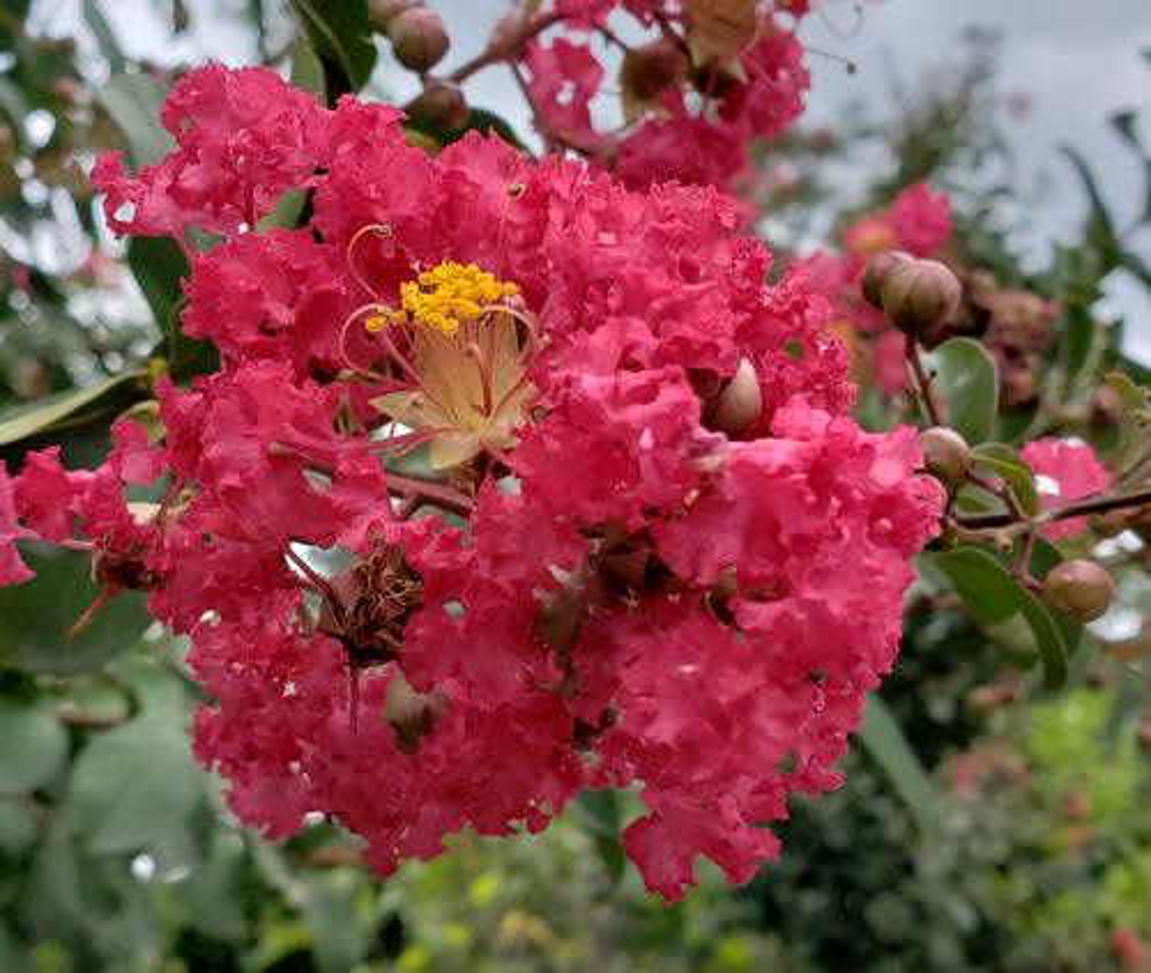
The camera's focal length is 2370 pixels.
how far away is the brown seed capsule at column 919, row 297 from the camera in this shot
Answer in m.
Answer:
0.284 meters.
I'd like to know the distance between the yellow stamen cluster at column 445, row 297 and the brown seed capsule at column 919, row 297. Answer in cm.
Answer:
7.9 centimeters.
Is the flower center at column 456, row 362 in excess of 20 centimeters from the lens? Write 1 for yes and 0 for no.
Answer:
1
